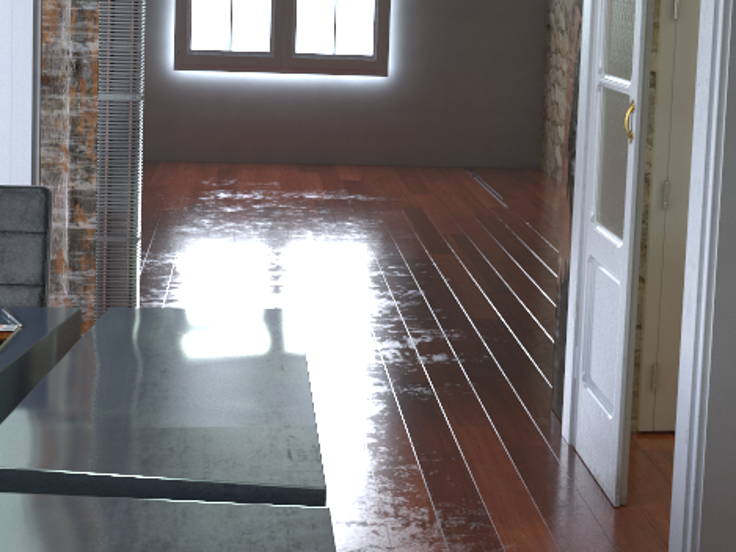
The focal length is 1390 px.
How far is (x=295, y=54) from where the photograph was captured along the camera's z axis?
33.6ft

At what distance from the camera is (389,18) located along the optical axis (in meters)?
10.3

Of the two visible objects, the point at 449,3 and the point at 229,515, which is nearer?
the point at 229,515

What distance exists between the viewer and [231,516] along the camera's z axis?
2.09 metres

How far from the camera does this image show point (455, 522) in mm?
3812

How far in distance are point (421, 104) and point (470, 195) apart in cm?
149

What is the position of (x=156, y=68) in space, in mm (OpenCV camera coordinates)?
(-1564, -1539, 10308)

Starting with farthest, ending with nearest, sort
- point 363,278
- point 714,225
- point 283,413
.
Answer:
point 363,278 → point 714,225 → point 283,413

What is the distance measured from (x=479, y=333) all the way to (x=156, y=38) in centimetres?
532

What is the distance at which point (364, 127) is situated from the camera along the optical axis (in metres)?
10.5

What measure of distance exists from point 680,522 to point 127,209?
5.59 ft

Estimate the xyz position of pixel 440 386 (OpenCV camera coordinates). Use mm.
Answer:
(260, 390, 5021)

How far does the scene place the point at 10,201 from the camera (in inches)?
132

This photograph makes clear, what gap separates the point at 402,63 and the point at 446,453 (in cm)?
648

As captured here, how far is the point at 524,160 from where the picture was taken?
10699 mm

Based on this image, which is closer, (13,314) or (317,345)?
(13,314)

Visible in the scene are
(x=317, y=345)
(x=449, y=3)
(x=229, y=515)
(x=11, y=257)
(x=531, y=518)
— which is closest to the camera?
(x=229, y=515)

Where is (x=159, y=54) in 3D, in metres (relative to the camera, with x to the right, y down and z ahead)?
(-1.54, -1.64, 10.29)

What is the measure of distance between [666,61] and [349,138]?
6.36m

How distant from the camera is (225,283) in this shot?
6537mm

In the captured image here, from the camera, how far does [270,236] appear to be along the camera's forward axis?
25.2 ft

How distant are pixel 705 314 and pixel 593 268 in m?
1.05

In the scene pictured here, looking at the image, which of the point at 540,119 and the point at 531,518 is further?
the point at 540,119
